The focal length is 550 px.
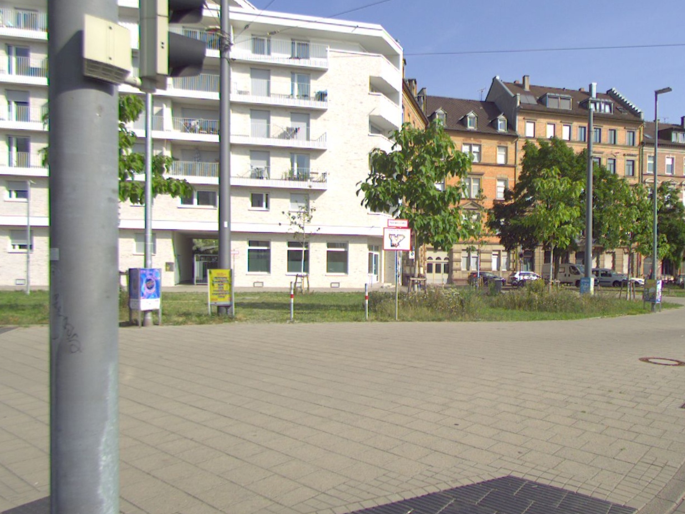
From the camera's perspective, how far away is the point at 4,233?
3776 cm

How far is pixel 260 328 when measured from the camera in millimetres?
12139

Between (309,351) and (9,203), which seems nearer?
(309,351)

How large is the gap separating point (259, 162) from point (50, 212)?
44.3ft

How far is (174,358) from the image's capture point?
27.7 feet

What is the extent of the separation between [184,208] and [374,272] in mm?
15175

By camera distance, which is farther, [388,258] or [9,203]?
[388,258]

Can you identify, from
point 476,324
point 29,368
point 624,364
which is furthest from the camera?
point 476,324

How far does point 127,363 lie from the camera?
8.08 metres

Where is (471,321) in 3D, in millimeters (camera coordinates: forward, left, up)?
(14290, -3424, -1632)

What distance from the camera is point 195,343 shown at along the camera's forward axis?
9923mm

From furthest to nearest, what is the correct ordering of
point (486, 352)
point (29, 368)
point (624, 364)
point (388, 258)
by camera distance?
point (388, 258), point (486, 352), point (624, 364), point (29, 368)

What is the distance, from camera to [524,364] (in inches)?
319

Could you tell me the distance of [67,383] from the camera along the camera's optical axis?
6.87 meters

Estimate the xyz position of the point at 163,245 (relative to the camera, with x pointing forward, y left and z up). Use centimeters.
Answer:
(3893, 1198, 70)

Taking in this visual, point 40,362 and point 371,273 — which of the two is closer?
point 40,362

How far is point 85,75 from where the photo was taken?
8.24 feet

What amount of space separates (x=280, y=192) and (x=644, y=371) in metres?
33.5

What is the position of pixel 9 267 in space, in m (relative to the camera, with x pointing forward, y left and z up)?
(37.74, 21.09, -0.73)

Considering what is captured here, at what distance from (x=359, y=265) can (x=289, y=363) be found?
107ft

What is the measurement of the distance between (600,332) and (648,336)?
3.39ft

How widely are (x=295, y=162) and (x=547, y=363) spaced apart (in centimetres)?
3336

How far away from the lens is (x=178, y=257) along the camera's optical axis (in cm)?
4122
